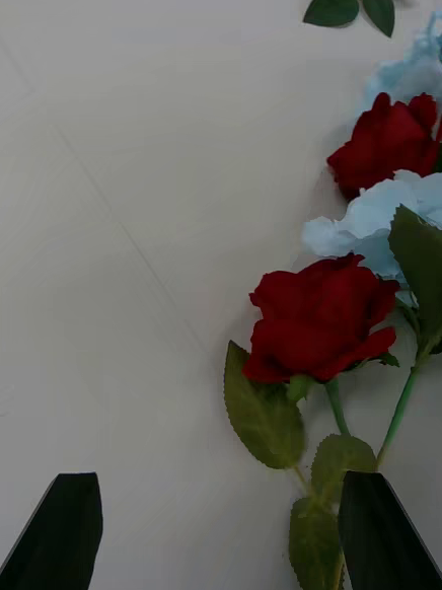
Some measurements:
How far back from the spot at pixel 412,238 is the spot at pixel 112,123 along the optical axis in inches? No need to be exact. Reply in plain English.
4 in, approximately.
Ranking the spot at pixel 115,257 and the spot at pixel 218,166 by distance from the camera, which comes out farther? Reply in plain English.
Looks like the spot at pixel 218,166.
Where along the depth axis is the spot at pixel 45,160, counting from the camera in inches? No need to be exact. Reply in plain English.
Estimated at 10 in.
Distance from the spot at pixel 412,238 to the spot at pixel 218,166 in inches? No need to be exact. Reply in plain English.
About 6 in.
Find the distance between the spot at pixel 98,302 and the camera. (in inches) No need to be exact. Reply in plain English.
Close to 9 in.
